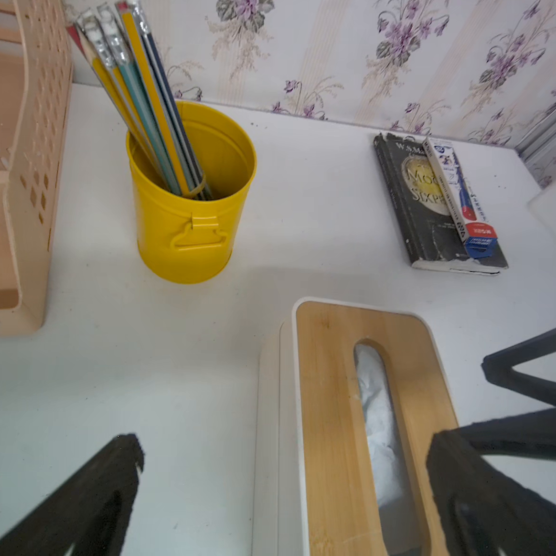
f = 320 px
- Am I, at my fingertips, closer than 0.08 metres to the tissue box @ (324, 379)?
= No.
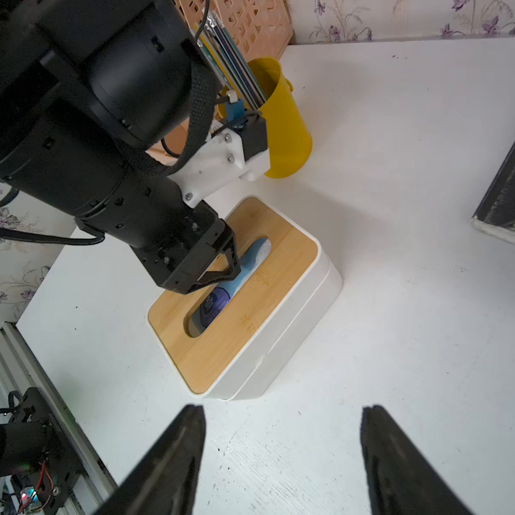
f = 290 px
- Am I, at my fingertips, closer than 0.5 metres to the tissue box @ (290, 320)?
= Yes.
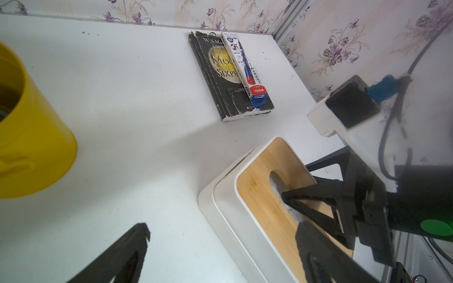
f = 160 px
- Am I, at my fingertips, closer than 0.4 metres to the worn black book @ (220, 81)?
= Yes.
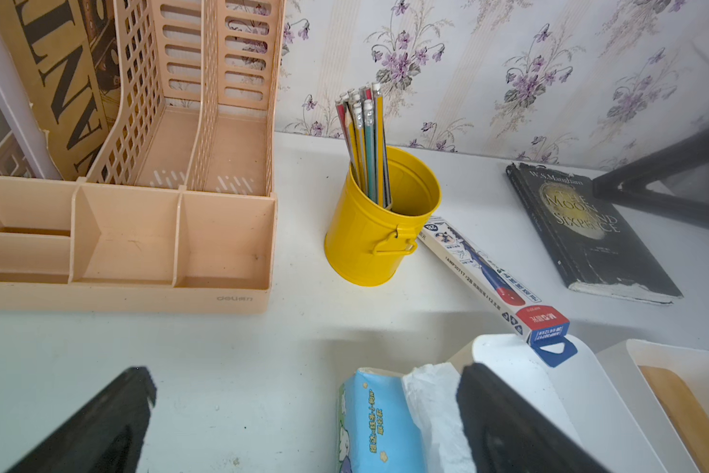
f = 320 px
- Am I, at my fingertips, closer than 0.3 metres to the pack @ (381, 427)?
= Yes.
